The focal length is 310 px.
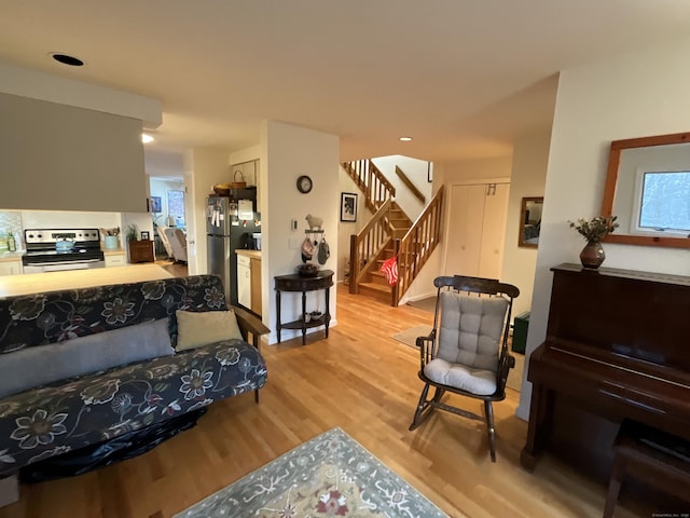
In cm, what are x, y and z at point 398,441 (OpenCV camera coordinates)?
(35, 120, 206)

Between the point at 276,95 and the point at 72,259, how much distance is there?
416 cm

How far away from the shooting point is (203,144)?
14.9ft

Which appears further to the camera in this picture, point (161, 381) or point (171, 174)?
point (171, 174)

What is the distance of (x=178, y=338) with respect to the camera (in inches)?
93.3

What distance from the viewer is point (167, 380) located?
6.14 feet

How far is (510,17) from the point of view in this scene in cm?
145

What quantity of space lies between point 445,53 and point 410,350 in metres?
2.77

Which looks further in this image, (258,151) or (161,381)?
(258,151)

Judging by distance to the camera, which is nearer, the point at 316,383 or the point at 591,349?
the point at 591,349

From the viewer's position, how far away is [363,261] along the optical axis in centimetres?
603

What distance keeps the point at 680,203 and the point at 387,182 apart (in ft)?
17.9

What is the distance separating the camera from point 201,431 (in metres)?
2.13

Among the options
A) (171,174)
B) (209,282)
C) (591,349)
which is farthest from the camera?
(171,174)

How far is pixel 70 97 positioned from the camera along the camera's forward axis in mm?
2318

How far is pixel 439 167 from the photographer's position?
548cm

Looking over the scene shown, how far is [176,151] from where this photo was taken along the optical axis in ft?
16.8

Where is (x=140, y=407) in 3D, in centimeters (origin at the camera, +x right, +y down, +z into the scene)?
(-114, 83, 176)

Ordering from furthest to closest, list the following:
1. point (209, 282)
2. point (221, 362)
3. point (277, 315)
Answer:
point (277, 315) → point (209, 282) → point (221, 362)

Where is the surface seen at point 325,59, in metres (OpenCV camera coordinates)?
(-0.12, -1.20, 1.90)

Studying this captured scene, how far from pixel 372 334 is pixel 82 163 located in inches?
128

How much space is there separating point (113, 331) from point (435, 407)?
2.26 meters

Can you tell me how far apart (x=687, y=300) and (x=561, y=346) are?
1.92ft
